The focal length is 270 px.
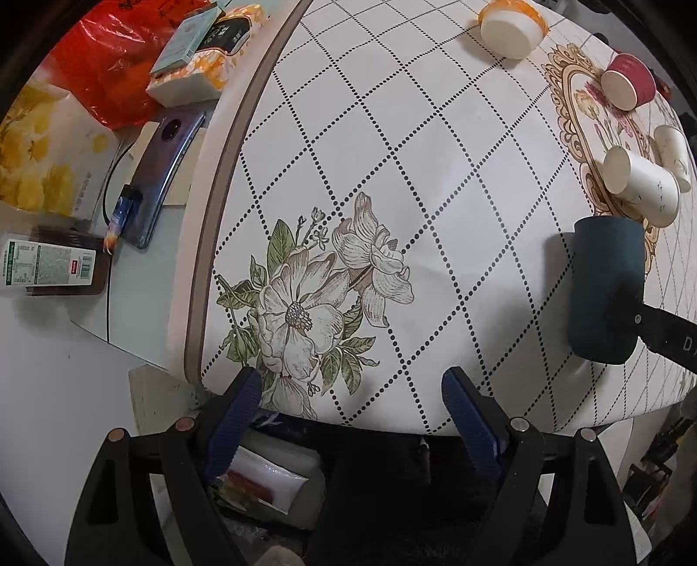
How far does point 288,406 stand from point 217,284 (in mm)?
113

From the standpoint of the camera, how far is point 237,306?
0.198 meters

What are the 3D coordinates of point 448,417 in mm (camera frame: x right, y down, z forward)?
(76, 94, 181)

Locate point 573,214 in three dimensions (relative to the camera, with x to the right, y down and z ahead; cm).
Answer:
(19.8, -7.2, 16.7)

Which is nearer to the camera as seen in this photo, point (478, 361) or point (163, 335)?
point (478, 361)

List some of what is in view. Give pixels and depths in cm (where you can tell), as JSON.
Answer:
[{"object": "red cup", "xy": [627, 82]}, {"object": "orange-banded cup", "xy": [512, 26]}, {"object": "phone", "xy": [160, 173], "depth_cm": 20.0}, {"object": "red bag", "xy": [109, 65]}]

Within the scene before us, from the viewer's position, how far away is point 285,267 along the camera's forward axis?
0.193m

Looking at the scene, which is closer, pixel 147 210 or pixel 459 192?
pixel 459 192

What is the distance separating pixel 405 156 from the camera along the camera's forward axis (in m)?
0.182

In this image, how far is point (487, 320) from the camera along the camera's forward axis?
0.585ft

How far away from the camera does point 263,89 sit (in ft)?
0.635

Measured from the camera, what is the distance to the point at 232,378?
0.198 meters

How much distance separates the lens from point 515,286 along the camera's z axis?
175 millimetres

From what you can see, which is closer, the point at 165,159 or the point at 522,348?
the point at 522,348

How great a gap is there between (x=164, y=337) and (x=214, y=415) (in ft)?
0.619

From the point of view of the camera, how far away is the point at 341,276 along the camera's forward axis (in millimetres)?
189

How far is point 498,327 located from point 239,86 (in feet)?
1.063

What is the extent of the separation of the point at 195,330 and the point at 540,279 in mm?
288
